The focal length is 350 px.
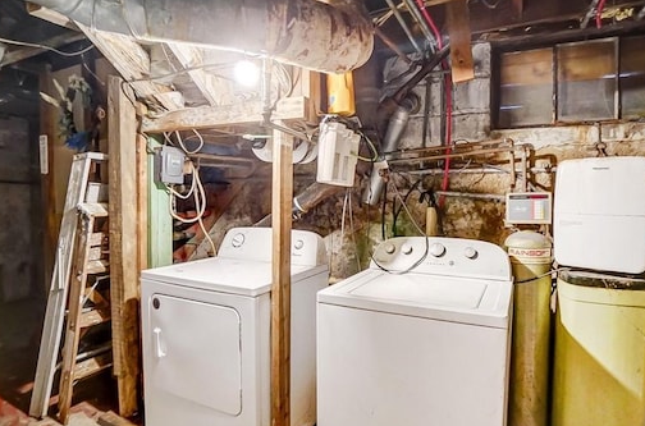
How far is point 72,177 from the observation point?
2503 mm

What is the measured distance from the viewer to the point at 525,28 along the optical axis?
7.07 ft

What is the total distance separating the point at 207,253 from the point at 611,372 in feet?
9.91

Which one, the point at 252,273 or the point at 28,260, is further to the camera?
the point at 28,260

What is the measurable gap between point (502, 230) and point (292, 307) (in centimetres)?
146

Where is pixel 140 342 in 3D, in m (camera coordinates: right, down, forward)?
(-1.17, 0.84, 2.42)

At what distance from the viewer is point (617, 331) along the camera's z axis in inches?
60.2

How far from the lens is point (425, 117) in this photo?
253cm

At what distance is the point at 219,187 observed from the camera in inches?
130

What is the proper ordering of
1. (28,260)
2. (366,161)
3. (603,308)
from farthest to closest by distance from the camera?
(28,260), (366,161), (603,308)

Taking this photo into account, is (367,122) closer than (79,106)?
Yes

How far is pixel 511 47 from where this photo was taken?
2.30m

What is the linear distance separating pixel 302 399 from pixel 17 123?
4210 millimetres

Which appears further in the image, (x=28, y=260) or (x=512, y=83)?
(x=28, y=260)

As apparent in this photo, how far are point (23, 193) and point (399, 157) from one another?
414 centimetres

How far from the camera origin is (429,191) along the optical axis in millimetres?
2477

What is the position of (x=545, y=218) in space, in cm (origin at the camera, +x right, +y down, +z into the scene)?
(128, 3, 190)

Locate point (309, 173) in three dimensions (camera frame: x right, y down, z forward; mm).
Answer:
(-97, -326, 2940)

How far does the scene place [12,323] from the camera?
12.5ft

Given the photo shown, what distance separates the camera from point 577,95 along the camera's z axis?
2123 millimetres

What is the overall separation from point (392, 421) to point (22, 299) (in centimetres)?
452

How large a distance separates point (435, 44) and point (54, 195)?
327 cm

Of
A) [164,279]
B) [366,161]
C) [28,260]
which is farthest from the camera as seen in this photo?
[28,260]
